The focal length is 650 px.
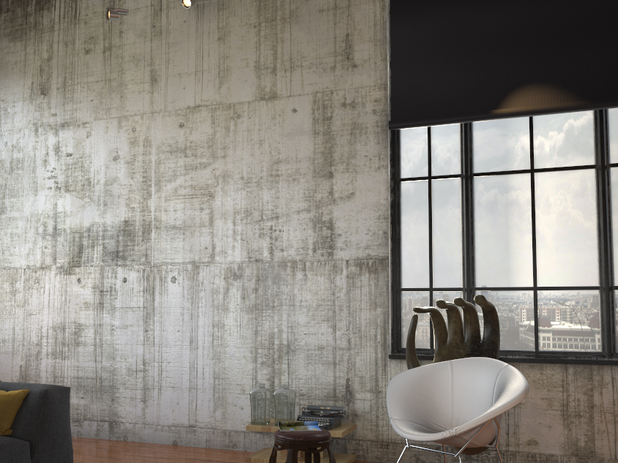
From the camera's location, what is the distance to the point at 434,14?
6.14 m

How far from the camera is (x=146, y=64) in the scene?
23.5ft

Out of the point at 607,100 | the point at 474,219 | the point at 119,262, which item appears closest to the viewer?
the point at 607,100

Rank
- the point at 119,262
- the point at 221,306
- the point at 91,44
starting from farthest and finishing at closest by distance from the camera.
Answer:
the point at 91,44 > the point at 119,262 > the point at 221,306

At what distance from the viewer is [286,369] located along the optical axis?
244 inches

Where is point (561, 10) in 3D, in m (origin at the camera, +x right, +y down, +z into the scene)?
(2.18, -1.90, 5.79)

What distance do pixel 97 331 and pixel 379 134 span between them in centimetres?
365

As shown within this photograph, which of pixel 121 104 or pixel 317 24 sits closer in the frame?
pixel 317 24

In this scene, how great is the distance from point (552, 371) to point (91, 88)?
5.64 m

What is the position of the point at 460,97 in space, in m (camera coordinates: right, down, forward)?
(1.37, -1.21, 5.98)

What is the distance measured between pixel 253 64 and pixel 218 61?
41cm

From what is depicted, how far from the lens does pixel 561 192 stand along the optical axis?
18.8 ft

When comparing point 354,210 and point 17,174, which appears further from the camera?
point 17,174

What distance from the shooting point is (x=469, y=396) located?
4505 millimetres

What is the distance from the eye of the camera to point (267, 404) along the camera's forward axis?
5699mm

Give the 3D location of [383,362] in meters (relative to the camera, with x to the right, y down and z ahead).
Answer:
(0.68, 1.20, 5.91)

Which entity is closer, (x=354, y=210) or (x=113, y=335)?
(x=354, y=210)

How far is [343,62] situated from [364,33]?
34cm

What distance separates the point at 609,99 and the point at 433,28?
1.68 m

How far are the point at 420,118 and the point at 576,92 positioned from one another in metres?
1.31

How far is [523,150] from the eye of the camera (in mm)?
5867

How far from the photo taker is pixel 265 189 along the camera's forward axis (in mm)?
6511

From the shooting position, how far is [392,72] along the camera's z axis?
246 inches
